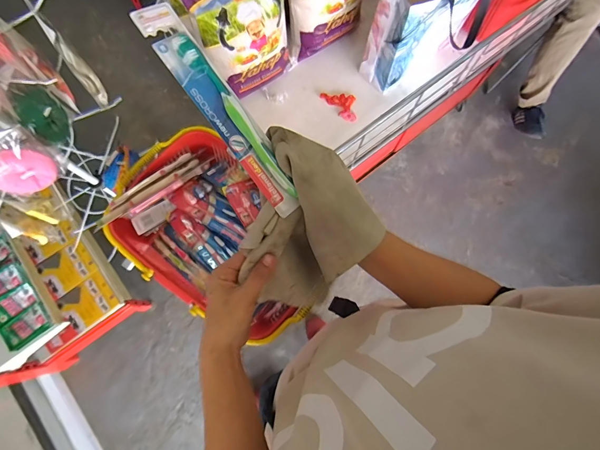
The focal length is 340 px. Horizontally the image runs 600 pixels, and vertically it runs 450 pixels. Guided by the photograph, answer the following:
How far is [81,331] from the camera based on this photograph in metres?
1.14

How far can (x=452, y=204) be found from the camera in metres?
1.54

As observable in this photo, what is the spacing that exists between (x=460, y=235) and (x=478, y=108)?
71.1cm

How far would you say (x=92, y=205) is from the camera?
37.39 inches

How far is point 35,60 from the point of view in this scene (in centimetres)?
56.0

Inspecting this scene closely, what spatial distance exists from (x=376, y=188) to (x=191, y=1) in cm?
103.6

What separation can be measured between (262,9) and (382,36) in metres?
0.31

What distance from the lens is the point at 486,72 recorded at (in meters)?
1.53

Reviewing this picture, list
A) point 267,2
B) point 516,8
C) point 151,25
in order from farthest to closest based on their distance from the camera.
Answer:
point 516,8, point 267,2, point 151,25

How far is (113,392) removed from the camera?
50.37 inches

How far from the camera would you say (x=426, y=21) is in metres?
0.80

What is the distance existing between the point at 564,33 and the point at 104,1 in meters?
2.37

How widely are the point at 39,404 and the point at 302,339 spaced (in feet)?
3.37

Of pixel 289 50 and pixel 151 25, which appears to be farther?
pixel 289 50

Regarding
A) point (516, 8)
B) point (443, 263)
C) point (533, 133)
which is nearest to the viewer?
point (443, 263)

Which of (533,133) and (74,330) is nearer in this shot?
(74,330)

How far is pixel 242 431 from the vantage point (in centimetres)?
34.9

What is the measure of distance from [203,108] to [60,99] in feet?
1.59

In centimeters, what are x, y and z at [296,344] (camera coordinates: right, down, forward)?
(-1.6, 48.0, 136.0)

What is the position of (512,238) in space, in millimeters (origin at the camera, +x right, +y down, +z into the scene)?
(966, 63, 1536)

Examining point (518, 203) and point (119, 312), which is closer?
point (119, 312)

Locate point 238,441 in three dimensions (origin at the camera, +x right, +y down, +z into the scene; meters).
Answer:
(-0.063, 0.220, 0.344)

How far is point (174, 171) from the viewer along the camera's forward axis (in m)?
0.68
